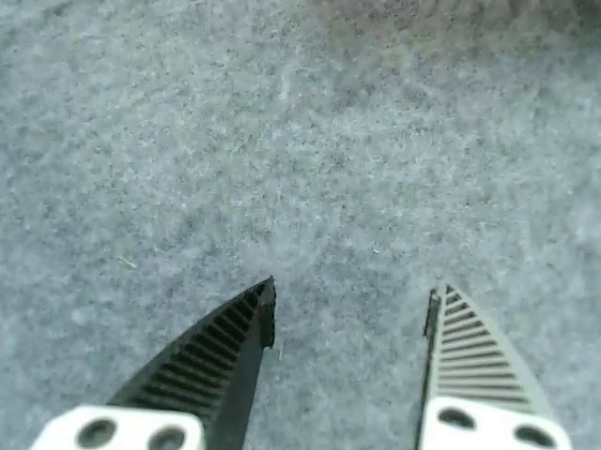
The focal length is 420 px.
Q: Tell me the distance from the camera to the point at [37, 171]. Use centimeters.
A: 14.9
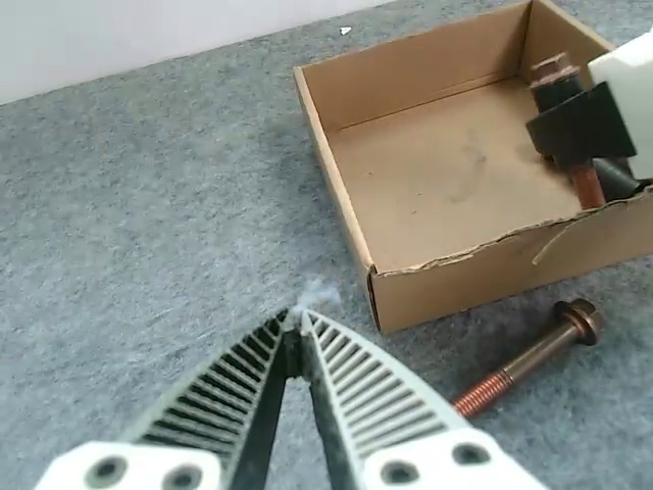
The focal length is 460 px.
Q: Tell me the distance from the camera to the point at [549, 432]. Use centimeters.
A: 17.3
